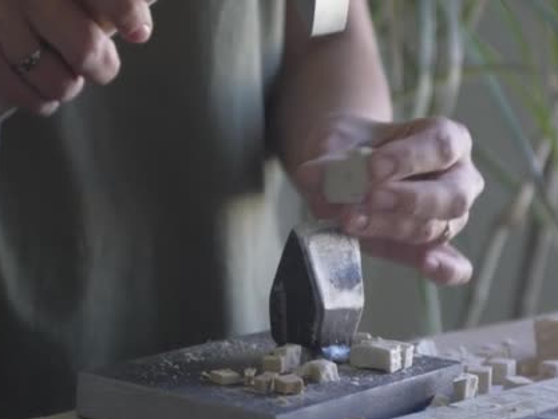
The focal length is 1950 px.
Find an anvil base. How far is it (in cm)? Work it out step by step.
Position in the image: (238, 408)
Edges: (78, 400), (450, 392)
Size in the image = √((450 − 78)² + (400 − 392)²) = 372 px
Real size ≈ 19.8 cm
Distance = focal length × real size ÷ size in the image = 1950 × 19.8 ÷ 372 = 103.8 cm
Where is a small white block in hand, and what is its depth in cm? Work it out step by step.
Position in the image: (345, 177)
Edges: (333, 202), (360, 147)
Size in the image = √((360 − 333)² + (202 − 147)²) = 61 px
Real size ≈ 3.6 cm
Distance = focal length × real size ÷ size in the image = 1950 × 3.6 ÷ 61 = 115.1 cm
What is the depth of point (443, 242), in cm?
125.8
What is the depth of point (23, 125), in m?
1.248
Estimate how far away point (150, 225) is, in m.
1.294
